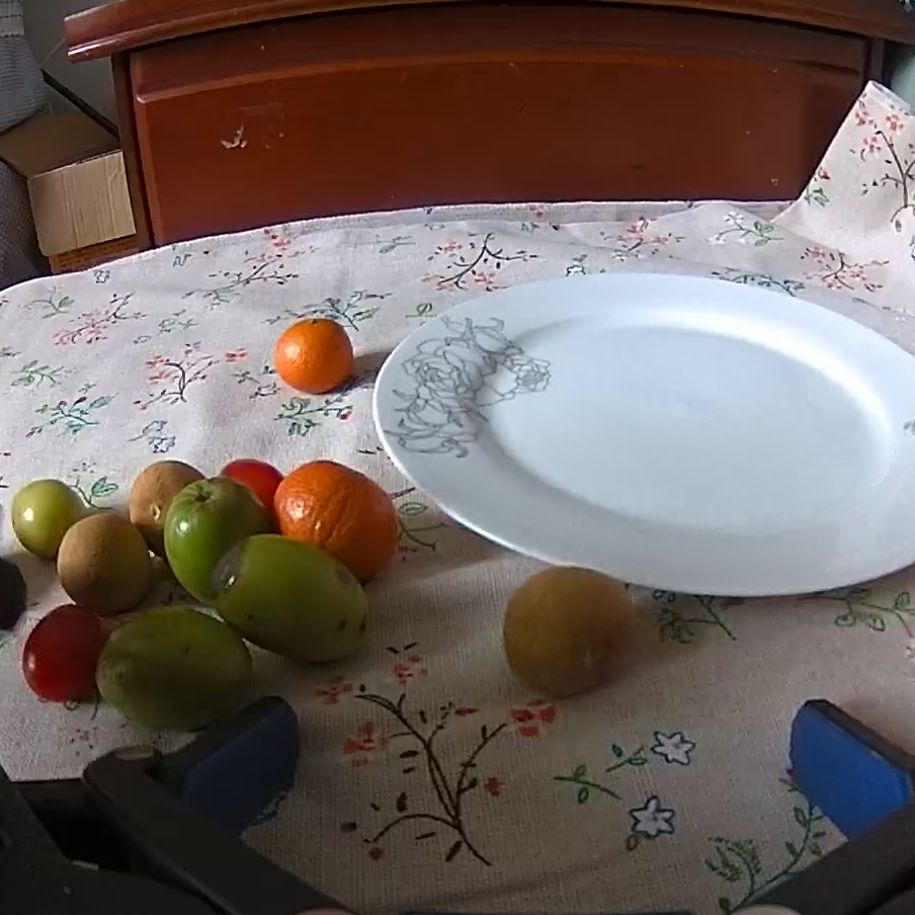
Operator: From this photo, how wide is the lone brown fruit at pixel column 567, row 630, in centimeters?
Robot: 2.7 centimeters
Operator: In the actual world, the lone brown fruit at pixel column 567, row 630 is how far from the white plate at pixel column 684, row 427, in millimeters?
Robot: 114 millimeters
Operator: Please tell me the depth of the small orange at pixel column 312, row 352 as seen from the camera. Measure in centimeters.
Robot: 26.0 centimeters
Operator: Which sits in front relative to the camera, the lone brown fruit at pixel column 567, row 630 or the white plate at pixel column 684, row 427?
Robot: the lone brown fruit
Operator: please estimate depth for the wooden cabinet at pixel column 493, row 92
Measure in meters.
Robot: 0.362 meters
